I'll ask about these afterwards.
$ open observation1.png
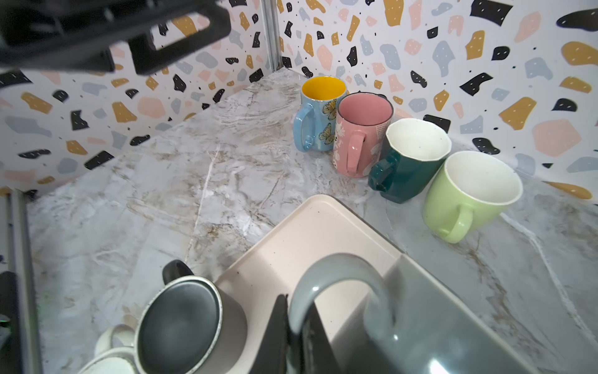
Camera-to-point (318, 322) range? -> 75 mm.
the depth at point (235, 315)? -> 237 mm.
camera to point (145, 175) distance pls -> 448 mm.
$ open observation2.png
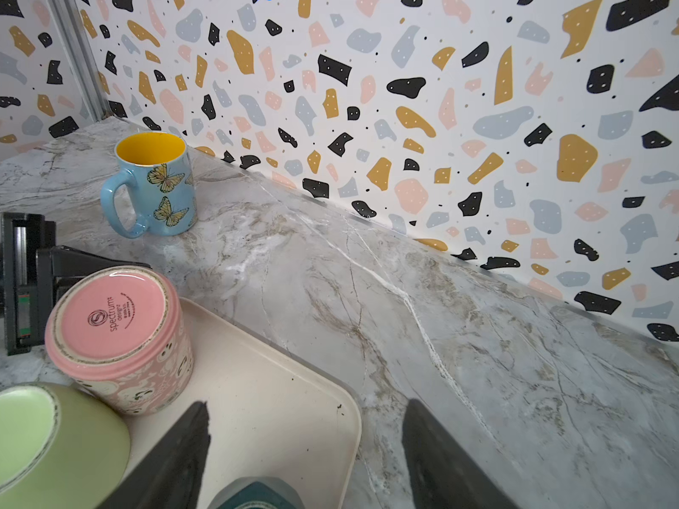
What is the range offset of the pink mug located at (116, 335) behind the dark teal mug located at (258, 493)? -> 28 mm.
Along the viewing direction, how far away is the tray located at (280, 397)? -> 297 mm.
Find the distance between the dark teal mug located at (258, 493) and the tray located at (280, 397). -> 139 mm.
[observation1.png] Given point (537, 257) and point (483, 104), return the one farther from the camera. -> Point (483, 104).
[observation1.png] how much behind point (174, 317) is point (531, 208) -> 143 mm.
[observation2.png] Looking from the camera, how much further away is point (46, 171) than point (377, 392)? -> 98 mm.
